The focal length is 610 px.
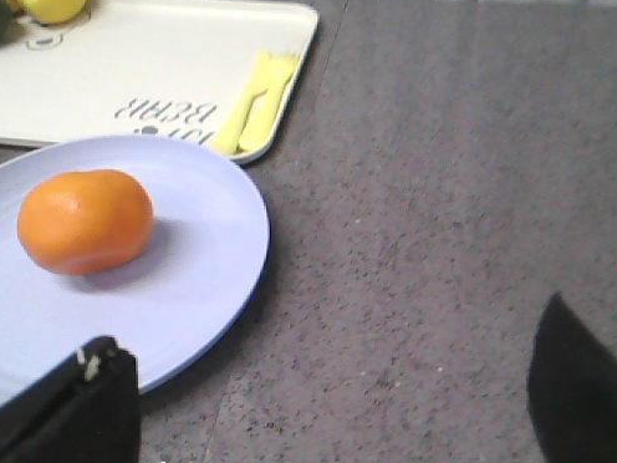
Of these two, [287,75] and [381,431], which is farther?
[287,75]

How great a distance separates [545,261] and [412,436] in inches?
5.86

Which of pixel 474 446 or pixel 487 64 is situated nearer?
pixel 474 446

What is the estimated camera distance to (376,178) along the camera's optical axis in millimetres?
453

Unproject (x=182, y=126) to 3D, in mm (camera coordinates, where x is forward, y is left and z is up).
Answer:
(504, 104, 87)

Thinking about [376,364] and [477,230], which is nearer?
[376,364]

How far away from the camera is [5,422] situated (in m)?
0.085

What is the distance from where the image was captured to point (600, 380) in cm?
9.1

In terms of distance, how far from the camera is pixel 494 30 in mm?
601

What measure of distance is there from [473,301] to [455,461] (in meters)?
0.099

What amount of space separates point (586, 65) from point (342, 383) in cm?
39.0

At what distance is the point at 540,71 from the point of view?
543 mm

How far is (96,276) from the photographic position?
1.311 ft

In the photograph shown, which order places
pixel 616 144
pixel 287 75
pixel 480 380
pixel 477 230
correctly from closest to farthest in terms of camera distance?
pixel 480 380
pixel 477 230
pixel 616 144
pixel 287 75

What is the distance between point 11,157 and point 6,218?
8.2 cm

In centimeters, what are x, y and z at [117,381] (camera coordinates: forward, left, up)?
(10.9, 3.3, -2.6)

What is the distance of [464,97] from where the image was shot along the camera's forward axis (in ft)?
1.706

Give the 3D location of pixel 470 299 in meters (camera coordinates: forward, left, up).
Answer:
(0.372, -0.098, -0.041)

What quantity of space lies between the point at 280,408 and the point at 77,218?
151mm

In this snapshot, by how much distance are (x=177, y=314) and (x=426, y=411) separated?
15.4 centimetres

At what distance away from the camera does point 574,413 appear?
3.88 inches

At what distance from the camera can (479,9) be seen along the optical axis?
0.636 meters

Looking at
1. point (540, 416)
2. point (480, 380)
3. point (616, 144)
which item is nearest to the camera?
point (540, 416)
